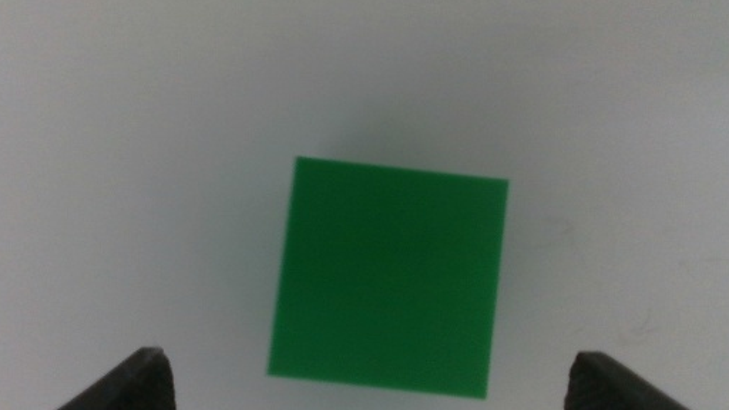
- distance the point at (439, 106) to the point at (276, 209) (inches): 2.3
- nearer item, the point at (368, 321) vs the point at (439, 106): point at (368, 321)
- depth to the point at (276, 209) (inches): 7.5
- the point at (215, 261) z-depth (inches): 7.5
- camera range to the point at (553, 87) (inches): 7.8
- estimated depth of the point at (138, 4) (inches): 7.6
